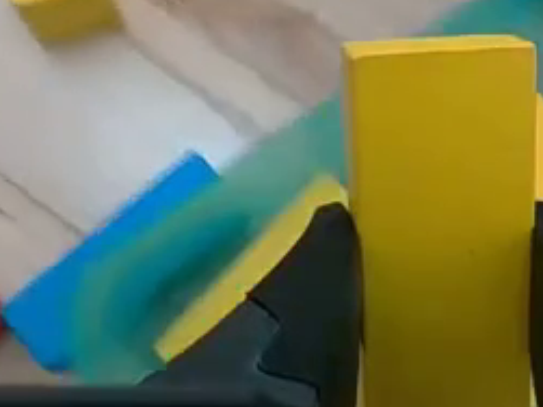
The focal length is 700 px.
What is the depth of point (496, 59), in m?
0.090
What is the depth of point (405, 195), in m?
0.092
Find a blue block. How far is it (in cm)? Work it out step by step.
Location: (40, 312)
Edges: (27, 346), (165, 173)
Span in pixels = sqrt((165 - 27)^2 + (346 - 173)^2) = 221 px
Real span ≈ 6.4 cm
Depth = focal length * real span / span in pixels = 700 * 6.4 / 221 = 20.3 cm
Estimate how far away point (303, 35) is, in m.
0.259
